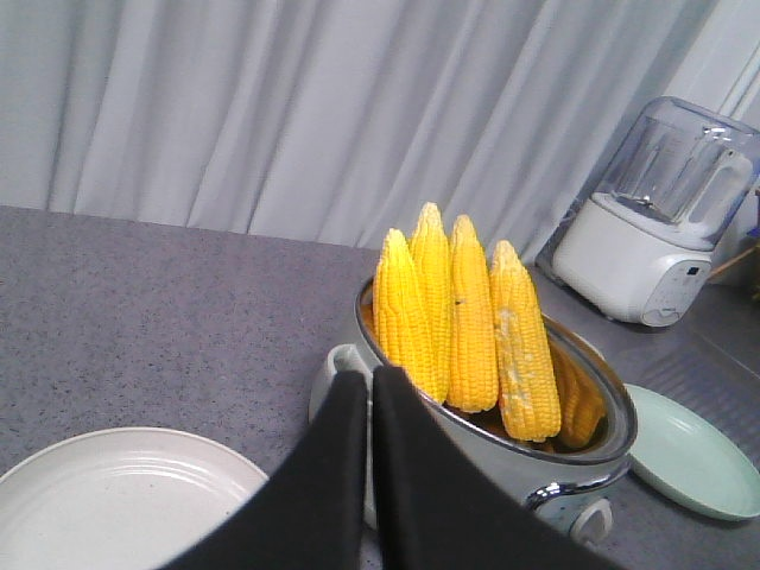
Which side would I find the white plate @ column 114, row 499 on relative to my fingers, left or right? left
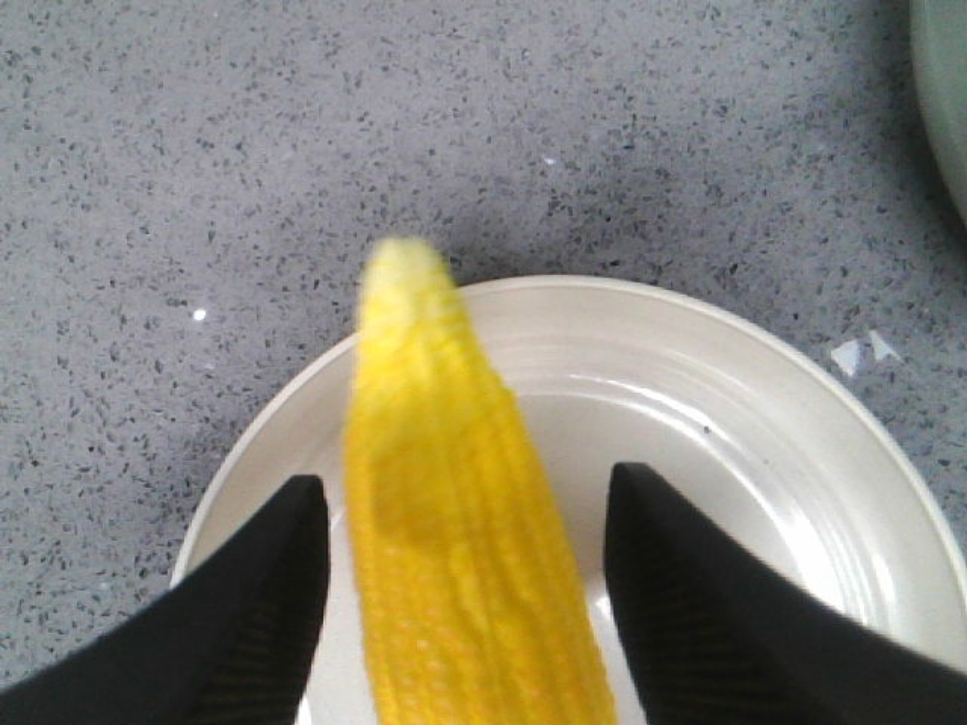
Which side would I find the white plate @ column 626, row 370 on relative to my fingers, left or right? right
